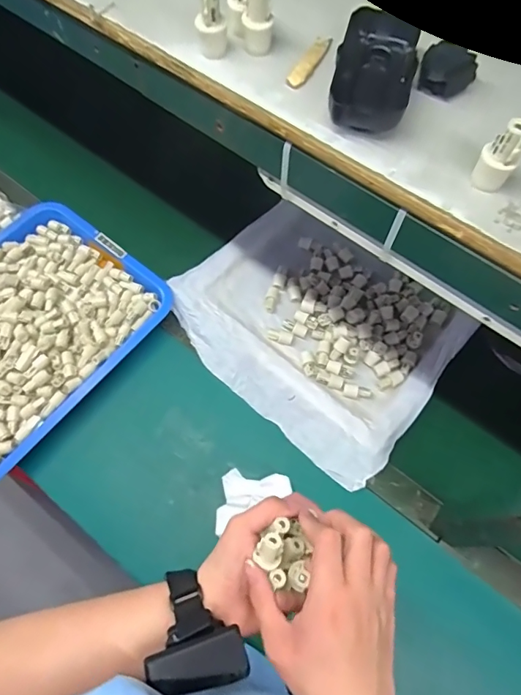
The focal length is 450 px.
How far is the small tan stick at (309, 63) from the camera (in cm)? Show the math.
Endpoints: (330, 38), (291, 88)
Real size ~ 4.9 cm
Size in pixels = sqrt((330 - 291)**2 + (88 - 38)**2) = 63 px
Depth = focal length * real size / size in pixels = 450 * 4.9 / 63 = 35.0 cm
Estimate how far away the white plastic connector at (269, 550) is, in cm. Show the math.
Endpoints: (268, 532), (268, 572)
Real size ~ 3.2 cm
Size in pixels = 572 - 532 = 40 px
Depth = focal length * real size / size in pixels = 450 * 3.2 / 40 = 36.0 cm
